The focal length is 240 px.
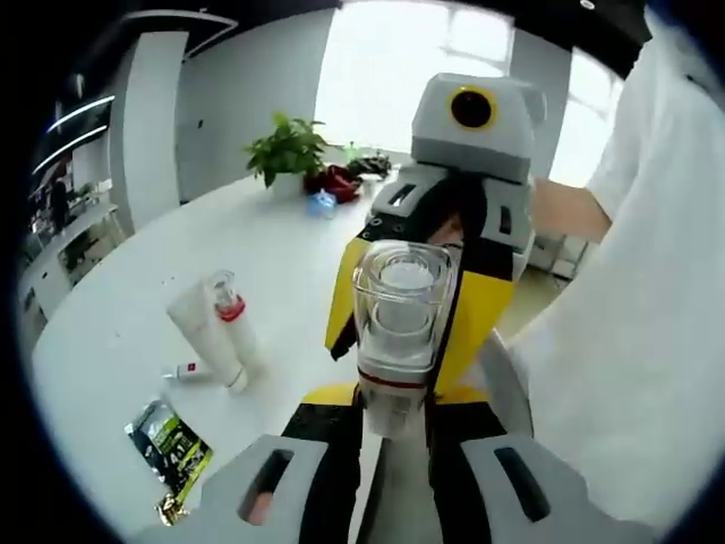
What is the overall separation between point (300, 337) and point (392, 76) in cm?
224.6

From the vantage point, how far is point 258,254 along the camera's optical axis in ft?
1.89

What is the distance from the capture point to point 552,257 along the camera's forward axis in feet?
6.84

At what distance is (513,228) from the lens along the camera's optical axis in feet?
0.34

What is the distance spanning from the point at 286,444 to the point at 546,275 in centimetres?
284.3

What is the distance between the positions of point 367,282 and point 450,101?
4.48 inches

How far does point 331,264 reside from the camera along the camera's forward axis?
57.8 centimetres

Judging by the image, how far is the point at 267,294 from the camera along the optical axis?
0.46 meters

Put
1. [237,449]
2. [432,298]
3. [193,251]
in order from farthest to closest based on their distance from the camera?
[193,251] → [237,449] → [432,298]

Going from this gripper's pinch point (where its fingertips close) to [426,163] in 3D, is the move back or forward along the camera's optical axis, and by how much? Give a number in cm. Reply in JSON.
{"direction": "forward", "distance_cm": 1.9}

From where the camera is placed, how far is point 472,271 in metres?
0.09

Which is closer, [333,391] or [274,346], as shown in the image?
[333,391]

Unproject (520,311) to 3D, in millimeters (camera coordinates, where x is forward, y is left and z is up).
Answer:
(1719, -1091, -258)

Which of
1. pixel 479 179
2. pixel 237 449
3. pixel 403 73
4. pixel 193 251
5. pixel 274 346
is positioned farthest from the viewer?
pixel 403 73

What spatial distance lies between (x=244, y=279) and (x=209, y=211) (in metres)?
0.60

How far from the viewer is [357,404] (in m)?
0.09

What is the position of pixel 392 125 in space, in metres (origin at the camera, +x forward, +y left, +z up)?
(1.850, -0.060, 1.391)

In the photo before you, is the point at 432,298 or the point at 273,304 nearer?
the point at 432,298

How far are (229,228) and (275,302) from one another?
17.44 inches

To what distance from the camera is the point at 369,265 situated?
0.07 meters

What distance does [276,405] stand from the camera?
28.0 centimetres

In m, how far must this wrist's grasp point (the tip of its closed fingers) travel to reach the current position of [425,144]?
0.14

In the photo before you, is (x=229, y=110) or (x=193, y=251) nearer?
(x=193, y=251)

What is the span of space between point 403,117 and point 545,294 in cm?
211.7

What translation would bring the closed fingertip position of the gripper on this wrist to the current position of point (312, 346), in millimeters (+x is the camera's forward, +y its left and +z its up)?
(254, 121, -62)

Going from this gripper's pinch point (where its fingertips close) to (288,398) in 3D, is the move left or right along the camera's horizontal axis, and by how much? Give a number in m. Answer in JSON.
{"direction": "left", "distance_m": 0.137}

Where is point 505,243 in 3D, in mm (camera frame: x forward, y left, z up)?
(97, -54, 16)
